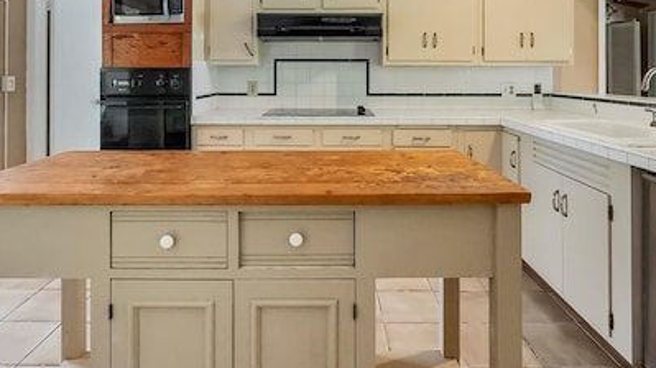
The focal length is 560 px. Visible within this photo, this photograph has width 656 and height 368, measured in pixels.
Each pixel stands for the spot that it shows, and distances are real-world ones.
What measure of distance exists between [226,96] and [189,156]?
8.02 feet

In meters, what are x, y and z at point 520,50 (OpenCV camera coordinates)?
(1.36, -0.95, 3.92)

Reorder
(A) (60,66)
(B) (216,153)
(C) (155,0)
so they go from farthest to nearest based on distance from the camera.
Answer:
(A) (60,66)
(C) (155,0)
(B) (216,153)

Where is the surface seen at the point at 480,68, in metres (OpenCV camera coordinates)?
(1.16, -0.88, 4.23)

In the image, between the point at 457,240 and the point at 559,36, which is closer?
the point at 457,240

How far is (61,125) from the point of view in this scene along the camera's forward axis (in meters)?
4.41

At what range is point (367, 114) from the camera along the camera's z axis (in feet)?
13.1

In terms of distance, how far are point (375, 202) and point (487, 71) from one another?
10.7ft

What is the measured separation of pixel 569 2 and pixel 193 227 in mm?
3498

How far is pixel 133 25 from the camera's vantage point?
3690mm

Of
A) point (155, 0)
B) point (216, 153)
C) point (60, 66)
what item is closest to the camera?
point (216, 153)

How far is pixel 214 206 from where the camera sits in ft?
4.41

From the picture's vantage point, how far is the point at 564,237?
2.72 meters

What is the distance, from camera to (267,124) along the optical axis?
3705 millimetres

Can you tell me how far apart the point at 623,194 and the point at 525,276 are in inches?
55.3

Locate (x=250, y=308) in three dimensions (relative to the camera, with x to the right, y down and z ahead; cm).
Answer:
(-19, 30, 139)

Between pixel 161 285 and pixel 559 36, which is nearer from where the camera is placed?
pixel 161 285

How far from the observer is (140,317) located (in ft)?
4.61

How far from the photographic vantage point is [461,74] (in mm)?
4250

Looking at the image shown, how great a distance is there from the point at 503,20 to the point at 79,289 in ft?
10.5

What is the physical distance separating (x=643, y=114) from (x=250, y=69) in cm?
265

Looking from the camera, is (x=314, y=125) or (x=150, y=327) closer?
(x=150, y=327)

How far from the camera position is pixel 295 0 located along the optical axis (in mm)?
3885
